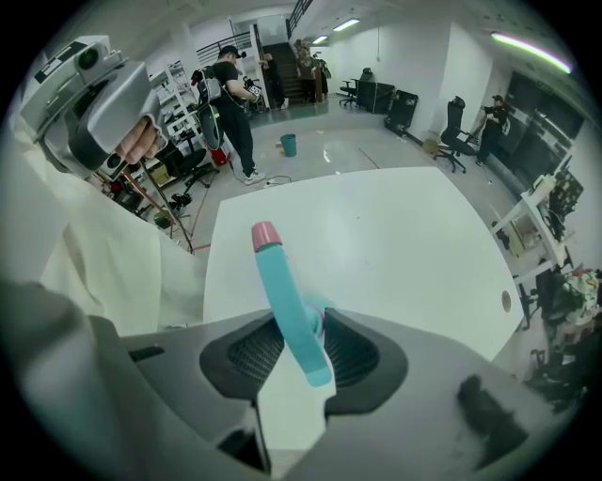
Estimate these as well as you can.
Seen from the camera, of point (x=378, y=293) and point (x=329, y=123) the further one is point (x=329, y=123).
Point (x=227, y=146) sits 218 cm from the camera.
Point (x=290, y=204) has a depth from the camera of 36 cm.
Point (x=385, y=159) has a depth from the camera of 176 cm.
